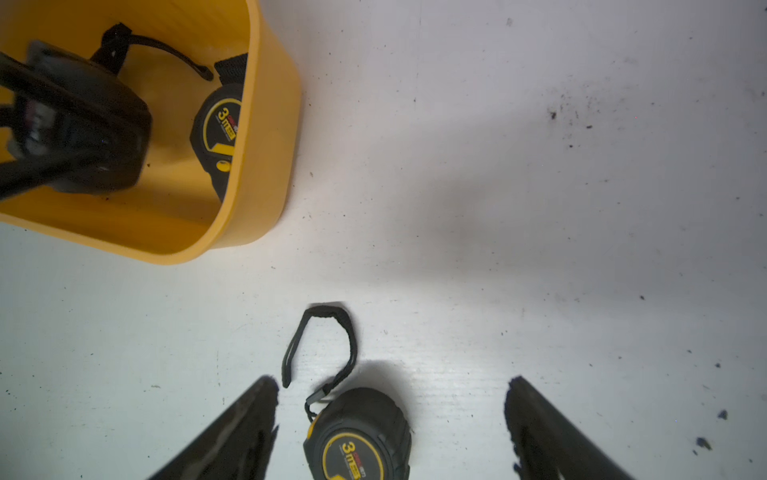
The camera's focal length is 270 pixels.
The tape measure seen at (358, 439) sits 0.152 meters from the camera.
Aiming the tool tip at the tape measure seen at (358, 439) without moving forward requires 0.017 meters left and 0.075 meters down.
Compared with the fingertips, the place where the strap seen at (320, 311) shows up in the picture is higher.
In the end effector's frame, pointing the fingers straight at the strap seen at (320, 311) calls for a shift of 0.048 meters left and 0.043 meters down.
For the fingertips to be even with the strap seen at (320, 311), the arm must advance 0.089 meters.
